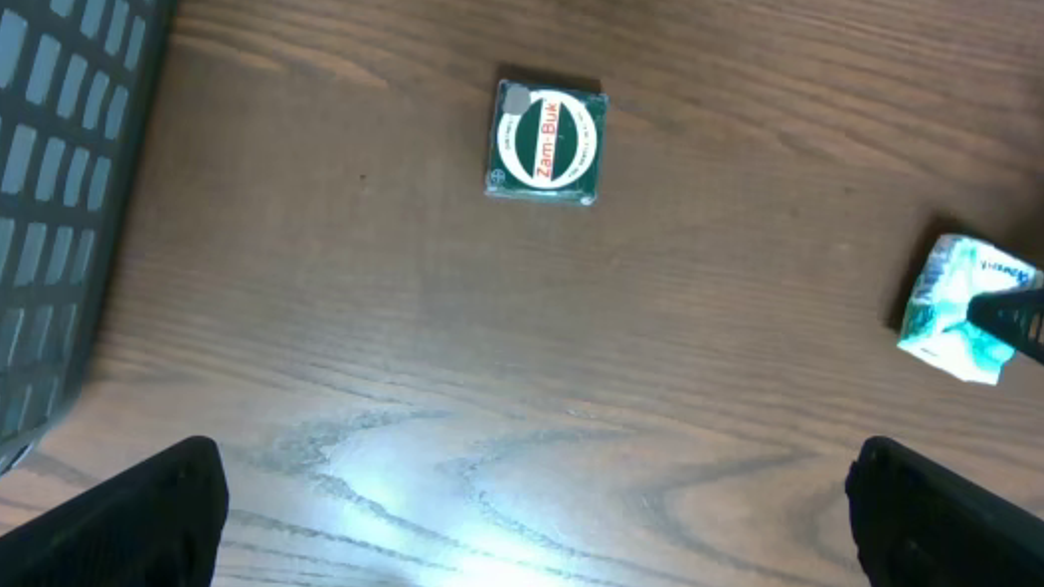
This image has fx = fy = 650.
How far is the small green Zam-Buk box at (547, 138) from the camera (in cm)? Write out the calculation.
True span ≈ 6.3 cm
Opposite edges: (540, 199), (553, 88)
Span in pixels = √((553 − 540)² + (199 − 88)²) = 112 px
Depth = focal length × true span ÷ span in pixels = 650 × 6.3 ÷ 112 = 36.6 cm
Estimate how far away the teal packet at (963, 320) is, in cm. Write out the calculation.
True span ≈ 7.8 cm
Opposite edges: (941, 369), (997, 248)
Span in pixels = √((997 − 941)² + (369 − 248)²) = 133 px
Depth = focal length × true span ÷ span in pixels = 650 × 7.8 ÷ 133 = 38.1 cm
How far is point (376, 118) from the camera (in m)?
0.378
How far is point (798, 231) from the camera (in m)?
0.398
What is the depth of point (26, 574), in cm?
6.0
